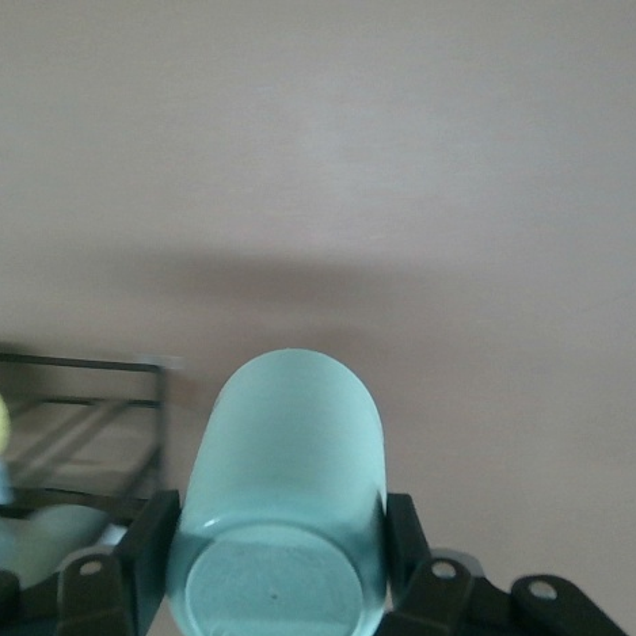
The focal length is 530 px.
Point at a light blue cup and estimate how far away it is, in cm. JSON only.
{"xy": [277, 570], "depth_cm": 12.8}
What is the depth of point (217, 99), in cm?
34.5
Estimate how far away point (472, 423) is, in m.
0.393
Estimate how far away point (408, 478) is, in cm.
40.3
